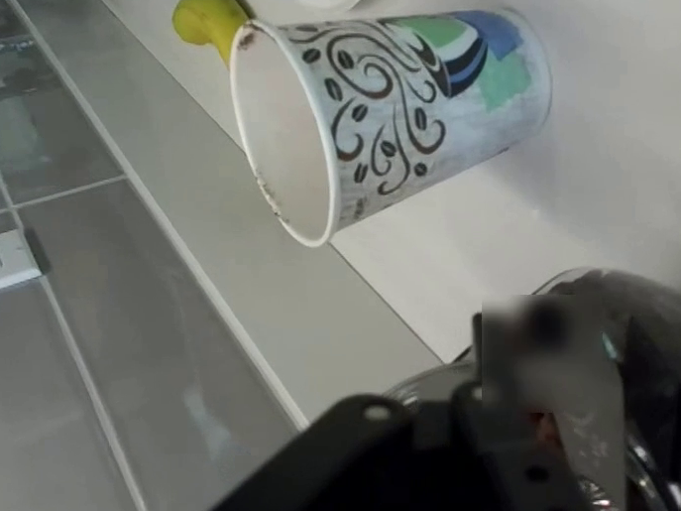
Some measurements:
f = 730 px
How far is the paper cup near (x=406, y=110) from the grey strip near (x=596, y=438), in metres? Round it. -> Approx. 0.15 m
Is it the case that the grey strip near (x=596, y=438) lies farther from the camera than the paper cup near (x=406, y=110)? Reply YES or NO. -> NO
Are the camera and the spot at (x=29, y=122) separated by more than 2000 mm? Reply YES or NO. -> NO
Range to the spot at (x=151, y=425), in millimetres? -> Approx. 474 mm
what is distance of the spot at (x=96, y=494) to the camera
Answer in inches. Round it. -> Approx. 17 in
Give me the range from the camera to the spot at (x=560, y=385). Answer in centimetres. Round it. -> Approx. 18 cm
